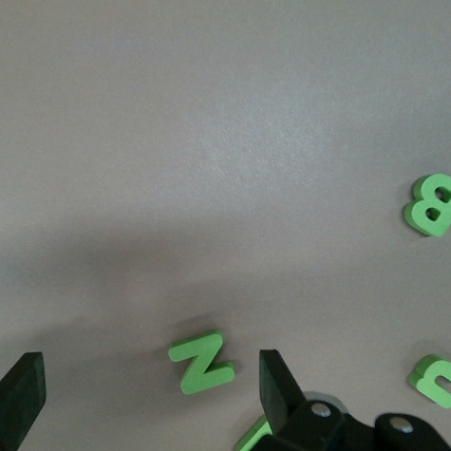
What's the end-effector-frame vertical offset between the gripper's line and the small green letter seen at (441, 197)?
Up: 7.0 cm

Relative to my fingertips, how far to the side is the small green letter seen at (441, 197)?
Right: 15.8 cm

find the forward offset of the small green letter seen at (441, 197) from the fingertips along the gripper's axis
~4.5 cm

